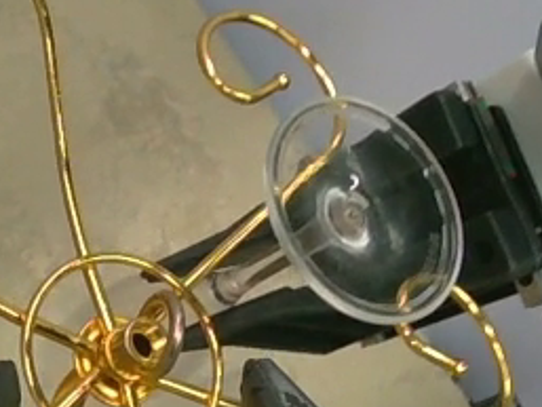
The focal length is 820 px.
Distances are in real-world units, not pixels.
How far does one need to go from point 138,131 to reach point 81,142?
5.9 cm

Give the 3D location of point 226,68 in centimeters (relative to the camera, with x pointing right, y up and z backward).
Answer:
(-4.5, 13.1, -80.9)

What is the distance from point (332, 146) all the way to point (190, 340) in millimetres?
88

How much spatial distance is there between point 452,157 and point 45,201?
1.282ft

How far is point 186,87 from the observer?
745mm

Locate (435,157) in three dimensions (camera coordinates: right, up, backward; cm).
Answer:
(5.2, 1.5, -27.4)

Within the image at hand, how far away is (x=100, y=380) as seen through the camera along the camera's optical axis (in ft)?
0.665

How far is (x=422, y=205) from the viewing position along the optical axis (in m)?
0.258

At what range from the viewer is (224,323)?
0.931 feet

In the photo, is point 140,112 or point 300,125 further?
point 140,112

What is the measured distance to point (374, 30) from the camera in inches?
30.05

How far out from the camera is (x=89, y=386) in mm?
204

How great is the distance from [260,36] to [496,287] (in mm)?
580

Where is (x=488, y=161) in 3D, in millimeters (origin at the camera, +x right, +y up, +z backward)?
(69, 13, -275)

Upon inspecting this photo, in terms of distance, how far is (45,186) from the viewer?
599 mm

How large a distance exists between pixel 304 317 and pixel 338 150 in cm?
7.2

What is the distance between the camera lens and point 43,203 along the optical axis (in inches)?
23.27

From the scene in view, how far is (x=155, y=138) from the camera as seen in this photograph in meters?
0.691

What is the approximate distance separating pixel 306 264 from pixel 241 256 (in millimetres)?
62
